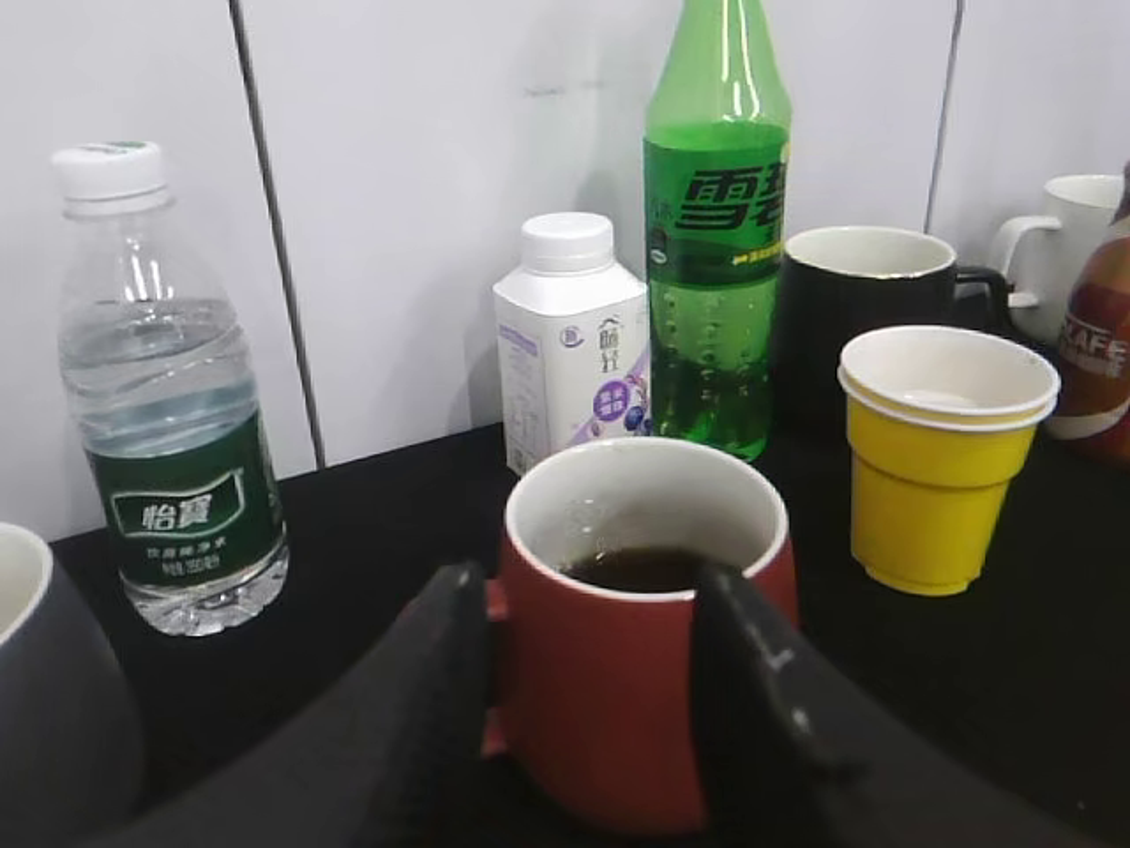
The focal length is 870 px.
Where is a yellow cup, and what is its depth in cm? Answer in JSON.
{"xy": [931, 456], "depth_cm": 30.0}
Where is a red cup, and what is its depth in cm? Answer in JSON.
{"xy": [645, 626], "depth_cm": 21.4}
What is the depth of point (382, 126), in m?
0.377
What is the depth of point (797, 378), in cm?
44.0
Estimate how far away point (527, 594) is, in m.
0.231
